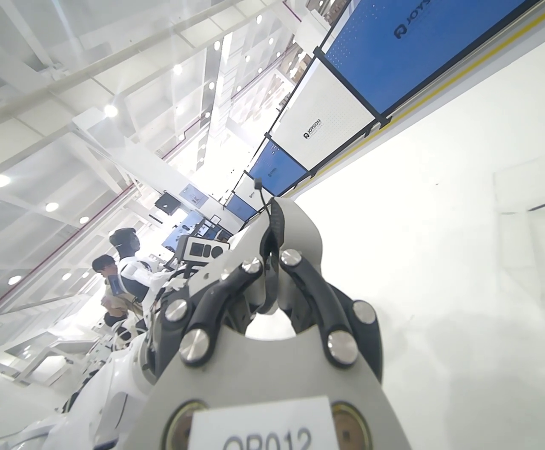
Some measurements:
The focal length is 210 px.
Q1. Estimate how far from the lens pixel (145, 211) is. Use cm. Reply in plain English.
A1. Pixel (145, 211) sits about 528 cm away.

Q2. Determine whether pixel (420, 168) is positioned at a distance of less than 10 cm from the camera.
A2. No.

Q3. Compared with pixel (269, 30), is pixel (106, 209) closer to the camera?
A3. Yes.

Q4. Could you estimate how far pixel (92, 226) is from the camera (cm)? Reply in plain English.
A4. Looks like 473 cm.

